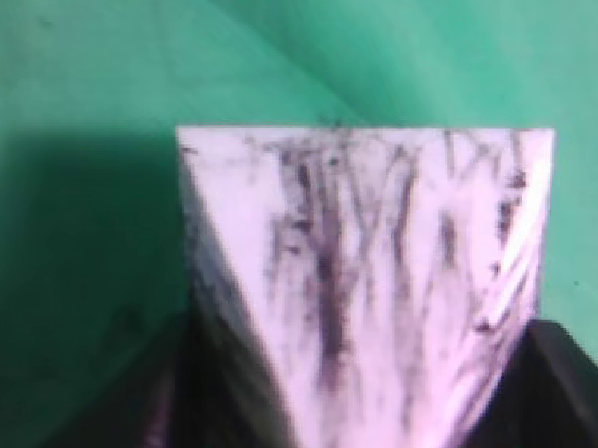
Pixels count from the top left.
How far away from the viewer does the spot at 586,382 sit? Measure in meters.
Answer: 0.095 m
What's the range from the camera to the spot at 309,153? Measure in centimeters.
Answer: 10.2 cm
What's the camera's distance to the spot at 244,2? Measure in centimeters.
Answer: 16.4 cm
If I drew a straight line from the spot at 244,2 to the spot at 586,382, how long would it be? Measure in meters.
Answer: 0.112 m
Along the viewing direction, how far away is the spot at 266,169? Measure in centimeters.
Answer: 10.1 cm
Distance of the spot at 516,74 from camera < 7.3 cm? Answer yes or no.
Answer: no
